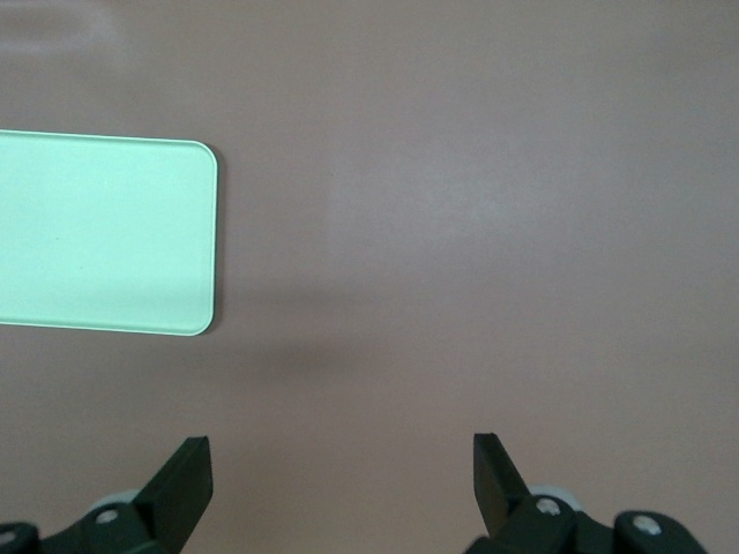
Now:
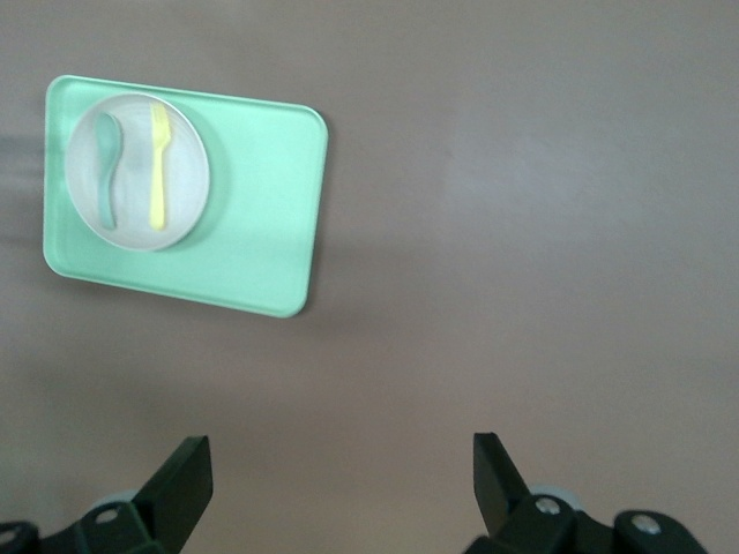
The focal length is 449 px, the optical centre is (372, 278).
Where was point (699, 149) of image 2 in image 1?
[534, 152]
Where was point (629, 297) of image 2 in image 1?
[499, 282]
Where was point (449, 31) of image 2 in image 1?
[316, 68]
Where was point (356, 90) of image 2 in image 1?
[240, 124]
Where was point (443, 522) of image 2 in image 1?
[366, 513]
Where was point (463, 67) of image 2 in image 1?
[332, 98]
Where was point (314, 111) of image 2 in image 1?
[203, 144]
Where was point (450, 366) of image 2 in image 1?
[353, 363]
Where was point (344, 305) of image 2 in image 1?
[250, 318]
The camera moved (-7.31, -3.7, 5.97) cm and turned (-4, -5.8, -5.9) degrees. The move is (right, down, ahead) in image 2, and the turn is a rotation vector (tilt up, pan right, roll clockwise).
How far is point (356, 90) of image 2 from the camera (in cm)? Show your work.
Match in image 1: (240, 124)
Lens distortion: small
Corrected for the turn = (240, 124) rotated by (4, 5.8, 5.9) degrees = (303, 81)
Disparity in x = 303 − 356 = -53 px
Pixels from centre = 303 − 372 = -69 px
Depth = (focal length × move right − pixels from centre × move ahead) / disparity = (449 × (-7.31) − (-69) × 5.97) / (-53) = (-3282.19 − (-411.93)) / (-53) = -2870.26 / (-53) = 54.2 cm
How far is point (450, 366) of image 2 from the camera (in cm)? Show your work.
Match in image 1: (353, 363)
Lens distortion: small
Corrected for the turn = (353, 363) rotated by (4, 5.8, 5.9) degrees = (391, 331)
Disparity in x = 391 − 450 = -59 px
Pixels from centre = 391 − 372 = 19 px
Depth = (focal length × move right − pixels from centre × move ahead) / disparity = (449 × (-7.31) − 19 × 5.97) / (-59) = (-3282.19 − 113.43) / (-59) = -3395.62 / (-59) = 57.6 cm
